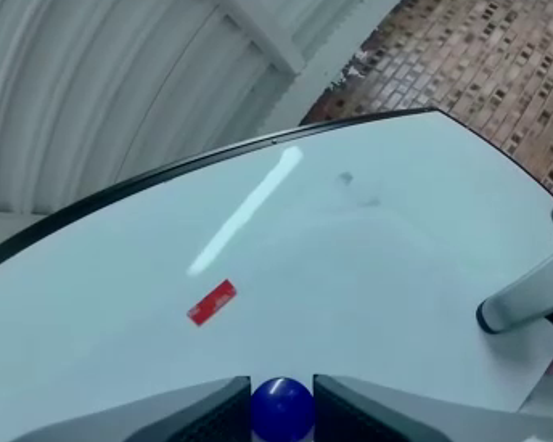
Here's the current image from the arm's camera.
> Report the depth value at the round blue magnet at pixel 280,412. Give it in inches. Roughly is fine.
3 inches
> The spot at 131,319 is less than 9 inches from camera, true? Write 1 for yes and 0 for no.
1
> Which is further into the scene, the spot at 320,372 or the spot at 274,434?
the spot at 320,372
